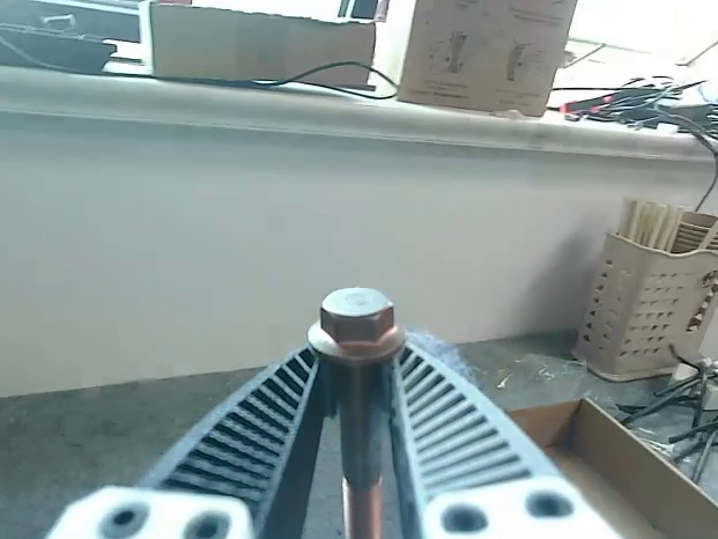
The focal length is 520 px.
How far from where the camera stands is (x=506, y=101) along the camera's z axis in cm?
56.8

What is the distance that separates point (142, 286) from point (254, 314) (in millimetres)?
106

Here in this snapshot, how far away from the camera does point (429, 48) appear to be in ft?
1.698

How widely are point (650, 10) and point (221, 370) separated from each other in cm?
129.2

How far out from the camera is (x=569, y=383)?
57.5 cm

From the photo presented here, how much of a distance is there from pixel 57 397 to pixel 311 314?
0.238 meters

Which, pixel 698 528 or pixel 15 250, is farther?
pixel 15 250

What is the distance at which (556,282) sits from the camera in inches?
25.96

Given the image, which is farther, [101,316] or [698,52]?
[698,52]

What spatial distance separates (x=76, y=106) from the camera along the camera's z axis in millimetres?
382

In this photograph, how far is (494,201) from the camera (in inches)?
22.59

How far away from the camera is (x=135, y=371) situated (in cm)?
48.6

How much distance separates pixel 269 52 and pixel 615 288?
0.435 meters

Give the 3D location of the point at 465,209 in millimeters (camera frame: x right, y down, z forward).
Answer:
(115, -64, 563)

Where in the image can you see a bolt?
[356, 319]

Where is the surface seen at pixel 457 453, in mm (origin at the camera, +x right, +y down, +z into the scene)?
(17, 32, 90)

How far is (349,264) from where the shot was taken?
534mm

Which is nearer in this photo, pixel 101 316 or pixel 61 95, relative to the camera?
pixel 61 95
